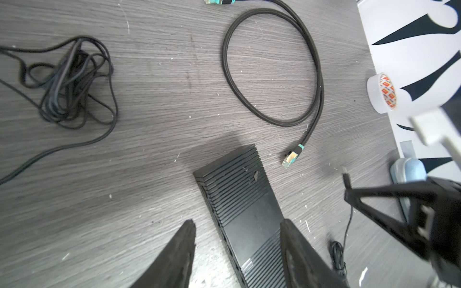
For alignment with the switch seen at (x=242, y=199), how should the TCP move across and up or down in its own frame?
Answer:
0.3 inches to the right; 1.4 inches down
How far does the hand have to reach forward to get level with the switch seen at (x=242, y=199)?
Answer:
2.2 inches
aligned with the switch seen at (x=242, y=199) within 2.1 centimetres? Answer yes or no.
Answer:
No
